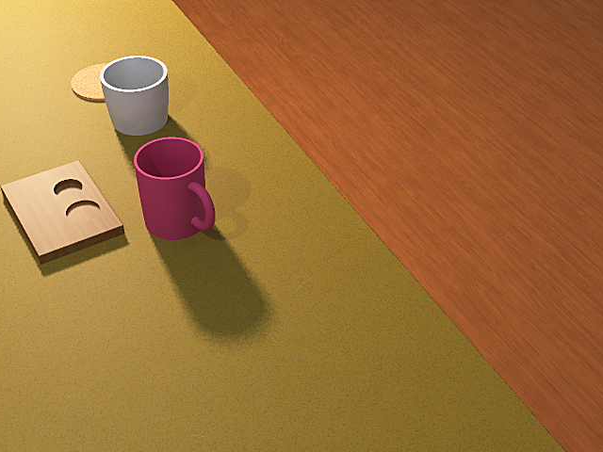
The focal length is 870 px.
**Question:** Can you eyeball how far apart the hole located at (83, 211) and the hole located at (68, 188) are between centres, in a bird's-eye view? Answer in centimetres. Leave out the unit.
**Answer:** 4.6

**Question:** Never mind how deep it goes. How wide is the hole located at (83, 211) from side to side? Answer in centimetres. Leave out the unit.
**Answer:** 3.7

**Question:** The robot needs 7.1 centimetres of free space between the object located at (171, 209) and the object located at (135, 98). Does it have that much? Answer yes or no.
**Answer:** yes

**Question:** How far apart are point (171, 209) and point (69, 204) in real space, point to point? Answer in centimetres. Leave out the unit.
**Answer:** 13.0

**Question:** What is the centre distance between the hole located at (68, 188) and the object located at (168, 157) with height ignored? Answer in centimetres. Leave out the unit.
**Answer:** 12.9

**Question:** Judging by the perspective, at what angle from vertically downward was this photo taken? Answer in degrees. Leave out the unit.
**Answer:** 48

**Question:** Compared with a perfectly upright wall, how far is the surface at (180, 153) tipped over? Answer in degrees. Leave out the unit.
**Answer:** 0

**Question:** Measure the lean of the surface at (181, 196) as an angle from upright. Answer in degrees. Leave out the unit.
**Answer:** 1

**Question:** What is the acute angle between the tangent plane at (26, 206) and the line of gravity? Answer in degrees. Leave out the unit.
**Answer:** 90

